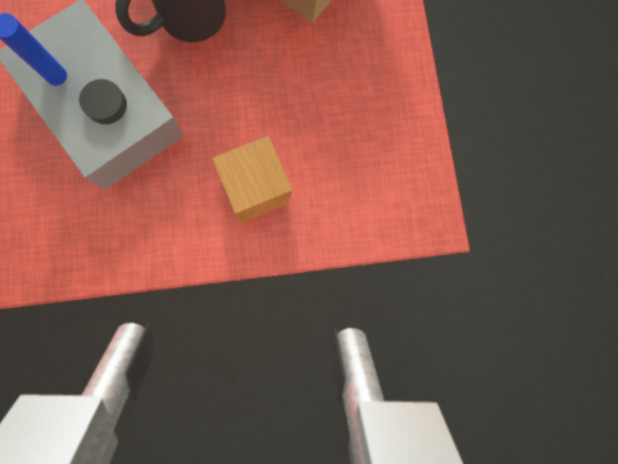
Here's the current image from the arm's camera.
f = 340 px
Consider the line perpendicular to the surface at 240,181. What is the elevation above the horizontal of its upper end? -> ~90 degrees
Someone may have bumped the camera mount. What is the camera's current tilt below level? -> ~79 degrees
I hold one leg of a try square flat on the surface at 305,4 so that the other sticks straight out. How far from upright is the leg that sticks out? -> ~90 degrees
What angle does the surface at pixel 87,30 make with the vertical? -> ~90 degrees
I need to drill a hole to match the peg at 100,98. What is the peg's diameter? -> ~3.4cm
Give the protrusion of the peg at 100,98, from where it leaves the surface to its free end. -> ~1.0cm
